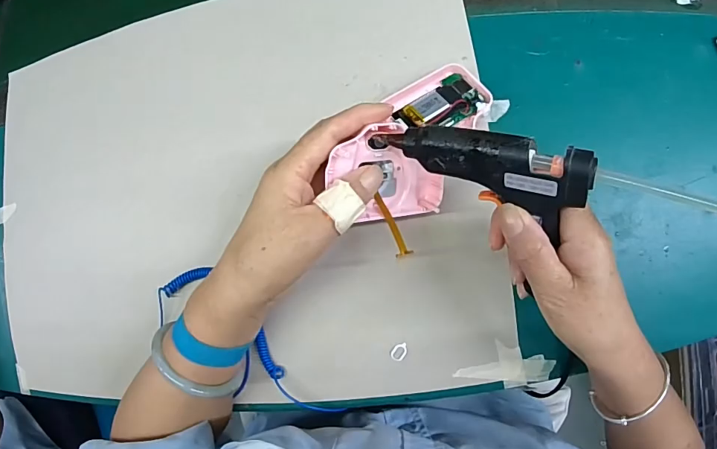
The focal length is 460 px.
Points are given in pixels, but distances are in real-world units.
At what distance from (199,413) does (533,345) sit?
0.254 meters

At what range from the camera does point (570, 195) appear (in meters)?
0.219

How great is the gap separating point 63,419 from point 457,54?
65.3 cm

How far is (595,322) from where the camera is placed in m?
0.226

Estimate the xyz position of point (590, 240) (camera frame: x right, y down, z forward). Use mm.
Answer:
(126, 10, 227)

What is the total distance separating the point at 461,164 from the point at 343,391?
0.197 m

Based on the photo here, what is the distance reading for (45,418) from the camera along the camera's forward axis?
494 millimetres

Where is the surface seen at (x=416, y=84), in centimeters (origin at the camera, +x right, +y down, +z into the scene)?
(4.5, -10.8, 34.0)

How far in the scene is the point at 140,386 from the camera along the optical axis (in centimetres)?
28.8

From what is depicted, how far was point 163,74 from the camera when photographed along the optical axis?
1.218 ft

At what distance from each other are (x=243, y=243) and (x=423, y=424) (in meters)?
0.211

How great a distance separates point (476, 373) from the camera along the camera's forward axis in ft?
1.077

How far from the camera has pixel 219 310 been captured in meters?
0.266

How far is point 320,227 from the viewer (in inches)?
9.97

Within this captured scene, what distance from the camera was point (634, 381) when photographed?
239mm

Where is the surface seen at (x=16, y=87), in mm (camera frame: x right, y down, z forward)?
(-391, -147, 393)

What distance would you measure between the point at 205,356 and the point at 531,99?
12.21 inches
